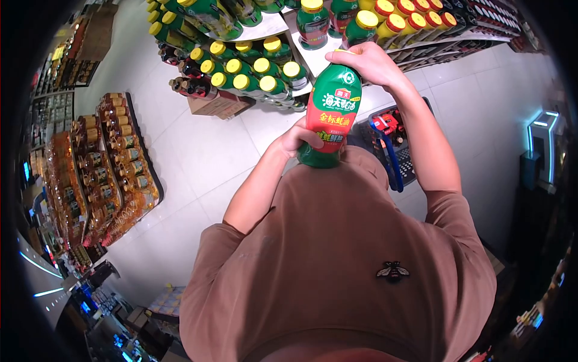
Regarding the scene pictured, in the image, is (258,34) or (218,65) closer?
(258,34)

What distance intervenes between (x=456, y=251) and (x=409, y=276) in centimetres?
7.5

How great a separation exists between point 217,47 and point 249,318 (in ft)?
2.39

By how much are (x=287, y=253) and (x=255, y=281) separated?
0.168 ft

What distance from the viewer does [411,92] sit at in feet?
0.74

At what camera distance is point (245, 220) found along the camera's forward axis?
38.6cm

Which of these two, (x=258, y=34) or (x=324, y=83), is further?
(x=258, y=34)

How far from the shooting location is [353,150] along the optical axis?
0.52 meters

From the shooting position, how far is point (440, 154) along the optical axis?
0.798ft

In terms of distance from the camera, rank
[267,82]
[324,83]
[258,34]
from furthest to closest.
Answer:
[267,82]
[258,34]
[324,83]

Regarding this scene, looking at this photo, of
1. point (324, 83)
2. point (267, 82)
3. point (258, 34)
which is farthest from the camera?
point (267, 82)

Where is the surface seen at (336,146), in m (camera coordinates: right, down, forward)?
(0.079, -0.077, 0.354)

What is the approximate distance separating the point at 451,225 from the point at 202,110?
4.247 ft

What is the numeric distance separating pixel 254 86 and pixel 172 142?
1678mm

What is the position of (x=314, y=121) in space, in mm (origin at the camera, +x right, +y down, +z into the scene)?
(33, -118, 325)

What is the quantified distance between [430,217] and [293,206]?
24.2cm

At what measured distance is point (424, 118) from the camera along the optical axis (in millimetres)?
234

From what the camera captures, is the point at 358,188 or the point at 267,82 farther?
the point at 267,82

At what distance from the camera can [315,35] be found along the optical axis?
441 millimetres

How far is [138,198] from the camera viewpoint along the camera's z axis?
1.60 m

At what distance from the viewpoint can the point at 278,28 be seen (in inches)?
15.13

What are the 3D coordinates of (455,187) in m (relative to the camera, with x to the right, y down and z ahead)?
(0.299, 0.002, 0.253)

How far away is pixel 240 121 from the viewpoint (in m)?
1.50
